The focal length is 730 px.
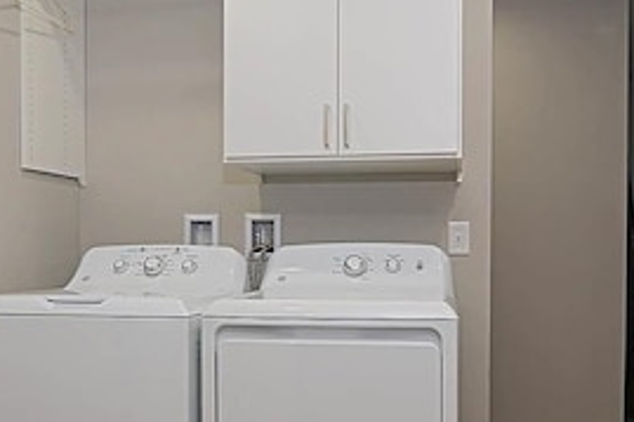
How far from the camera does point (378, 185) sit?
270 centimetres

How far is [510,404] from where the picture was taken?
366cm

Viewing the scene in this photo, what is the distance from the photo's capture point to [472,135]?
105 inches

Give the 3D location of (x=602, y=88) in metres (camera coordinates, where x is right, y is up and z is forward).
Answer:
(1.43, 0.60, 3.65)

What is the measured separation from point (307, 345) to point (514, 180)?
7.26ft

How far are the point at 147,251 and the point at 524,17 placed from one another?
2.38 metres

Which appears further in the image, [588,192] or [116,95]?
[588,192]

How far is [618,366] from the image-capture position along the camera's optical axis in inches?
140

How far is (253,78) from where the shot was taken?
2.29m

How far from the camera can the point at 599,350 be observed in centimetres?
359

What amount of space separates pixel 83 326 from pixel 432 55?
124cm

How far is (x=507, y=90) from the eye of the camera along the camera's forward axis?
3762 mm

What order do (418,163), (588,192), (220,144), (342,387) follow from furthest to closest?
1. (588,192)
2. (220,144)
3. (418,163)
4. (342,387)

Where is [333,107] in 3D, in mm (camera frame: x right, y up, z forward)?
(53, 305, 2221)

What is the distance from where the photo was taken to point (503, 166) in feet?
12.3

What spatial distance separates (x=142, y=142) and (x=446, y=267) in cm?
136

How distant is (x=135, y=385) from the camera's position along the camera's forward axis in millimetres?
1911

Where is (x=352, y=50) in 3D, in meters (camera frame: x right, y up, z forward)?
(0.11, 0.47, 2.21)

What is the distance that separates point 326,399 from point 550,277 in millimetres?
2209

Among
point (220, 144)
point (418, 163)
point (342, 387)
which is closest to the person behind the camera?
point (342, 387)

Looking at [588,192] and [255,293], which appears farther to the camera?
[588,192]

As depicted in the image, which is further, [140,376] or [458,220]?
[458,220]

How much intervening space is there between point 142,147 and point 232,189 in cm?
41
